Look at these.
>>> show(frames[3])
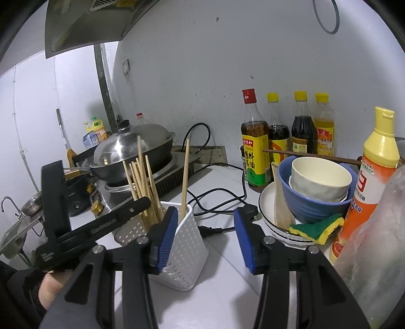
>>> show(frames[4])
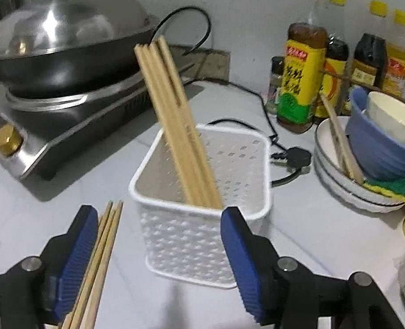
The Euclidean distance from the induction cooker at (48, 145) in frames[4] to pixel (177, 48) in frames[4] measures 43.0cm.
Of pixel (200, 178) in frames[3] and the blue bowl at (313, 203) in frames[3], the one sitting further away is pixel (200, 178) in frames[3].
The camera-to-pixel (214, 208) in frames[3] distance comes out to 37.7cm.
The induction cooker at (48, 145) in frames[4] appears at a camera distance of 28.3cm.
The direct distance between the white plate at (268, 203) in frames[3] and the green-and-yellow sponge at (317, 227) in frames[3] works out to 13.4cm.
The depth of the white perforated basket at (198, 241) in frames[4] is 20.2cm.
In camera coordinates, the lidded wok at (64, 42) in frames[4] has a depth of 30.5cm.
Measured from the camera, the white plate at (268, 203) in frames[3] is 29.9cm away.
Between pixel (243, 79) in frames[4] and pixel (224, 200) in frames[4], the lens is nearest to pixel (224, 200) in frames[4].
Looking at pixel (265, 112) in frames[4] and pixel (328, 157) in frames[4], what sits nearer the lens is pixel (328, 157) in frames[4].
